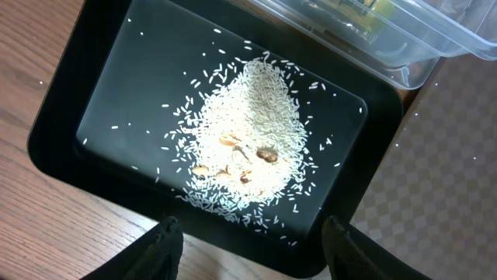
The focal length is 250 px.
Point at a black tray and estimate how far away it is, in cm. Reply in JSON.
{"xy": [142, 80], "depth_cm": 23.6}
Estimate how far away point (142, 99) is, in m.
0.237
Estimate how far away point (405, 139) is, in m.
0.257
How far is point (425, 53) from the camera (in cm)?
19.2
